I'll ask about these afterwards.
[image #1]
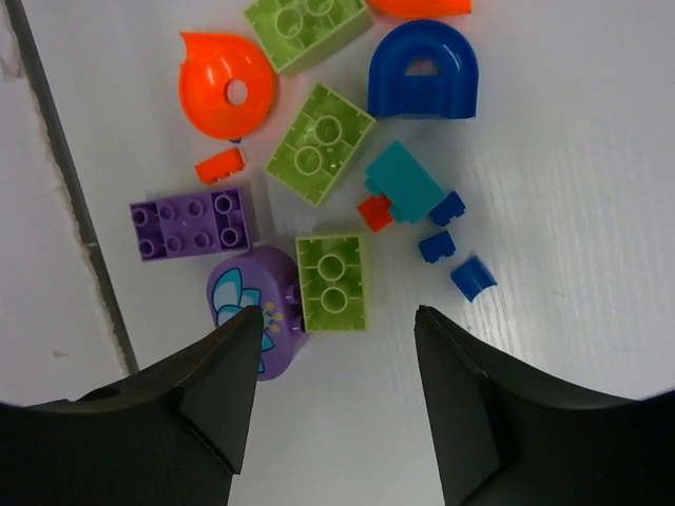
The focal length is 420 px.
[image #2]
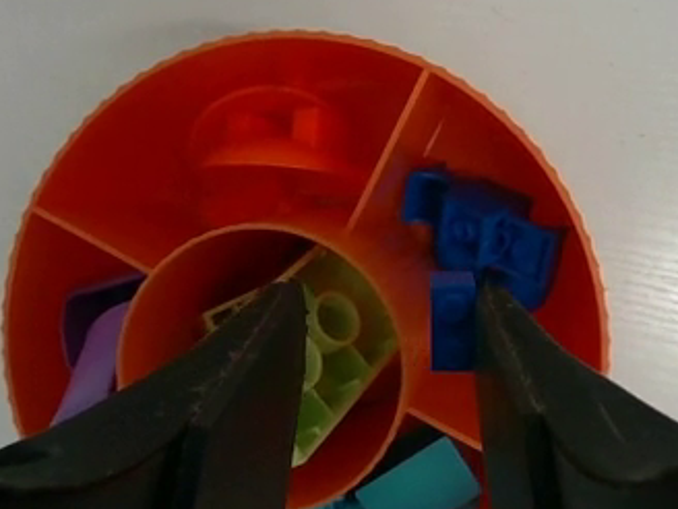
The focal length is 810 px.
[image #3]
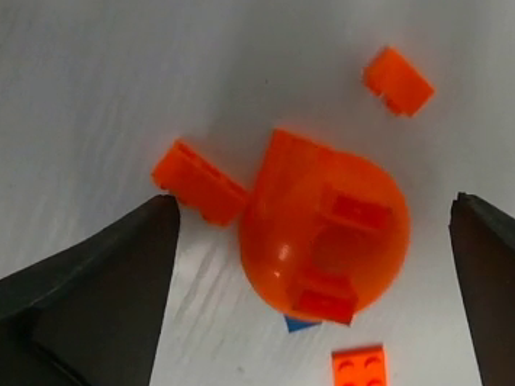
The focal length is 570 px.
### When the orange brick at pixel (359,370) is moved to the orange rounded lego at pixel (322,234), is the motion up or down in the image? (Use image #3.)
up

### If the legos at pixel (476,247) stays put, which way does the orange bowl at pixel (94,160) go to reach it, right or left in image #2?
right

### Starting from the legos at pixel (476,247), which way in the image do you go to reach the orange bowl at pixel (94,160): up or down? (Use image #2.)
up

